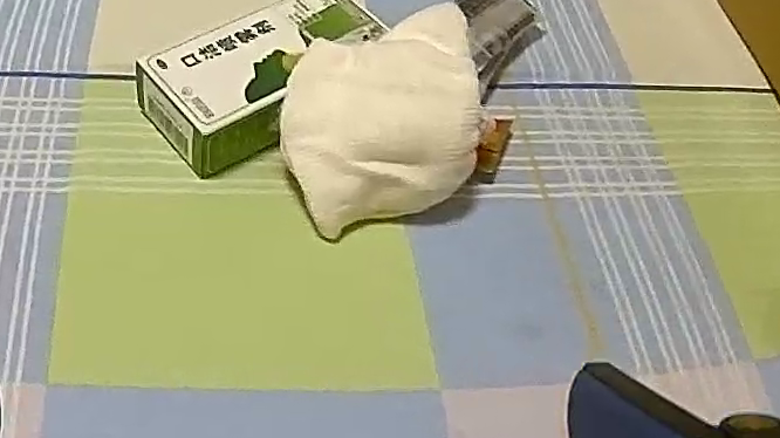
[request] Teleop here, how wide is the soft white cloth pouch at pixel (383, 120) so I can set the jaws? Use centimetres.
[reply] 8.6
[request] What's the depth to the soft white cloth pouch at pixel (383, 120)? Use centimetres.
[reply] 36.0
